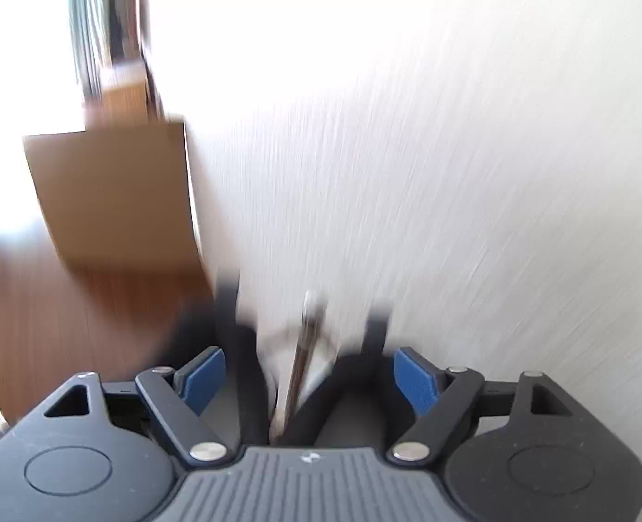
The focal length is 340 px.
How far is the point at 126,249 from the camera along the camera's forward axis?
143.7 centimetres

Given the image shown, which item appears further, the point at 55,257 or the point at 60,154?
the point at 55,257

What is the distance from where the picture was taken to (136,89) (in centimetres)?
159.5

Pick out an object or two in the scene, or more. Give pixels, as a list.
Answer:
- rack post (305, 341)

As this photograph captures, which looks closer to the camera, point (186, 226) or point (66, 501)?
point (66, 501)

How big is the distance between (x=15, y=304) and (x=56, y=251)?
36.8 centimetres

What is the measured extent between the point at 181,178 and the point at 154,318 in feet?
1.86

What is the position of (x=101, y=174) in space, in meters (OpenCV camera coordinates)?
(-0.887, -0.363, 1.167)

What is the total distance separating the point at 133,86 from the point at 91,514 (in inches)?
83.94

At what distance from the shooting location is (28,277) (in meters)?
1.26

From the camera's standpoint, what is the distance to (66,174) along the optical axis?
113.0 cm

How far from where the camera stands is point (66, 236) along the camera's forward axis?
1354 mm

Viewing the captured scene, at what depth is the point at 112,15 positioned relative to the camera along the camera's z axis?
225.9cm

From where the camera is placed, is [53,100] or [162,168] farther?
[53,100]

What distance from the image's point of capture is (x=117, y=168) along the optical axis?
46.01 inches

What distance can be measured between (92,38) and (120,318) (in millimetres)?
3229

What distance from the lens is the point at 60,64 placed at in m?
2.46

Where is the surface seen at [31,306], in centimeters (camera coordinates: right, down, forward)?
(-132.9, 19.4, 116.0)
